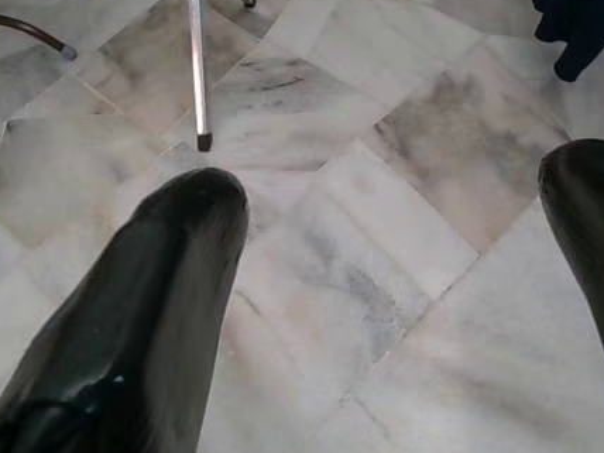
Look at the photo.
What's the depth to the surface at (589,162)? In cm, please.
8.7 centimeters

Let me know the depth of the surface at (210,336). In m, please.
0.083 meters

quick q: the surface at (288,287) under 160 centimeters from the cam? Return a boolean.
True

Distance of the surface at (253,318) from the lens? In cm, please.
83.0 centimeters

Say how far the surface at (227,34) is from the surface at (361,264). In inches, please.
25.1 inches

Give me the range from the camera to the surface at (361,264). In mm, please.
864 millimeters

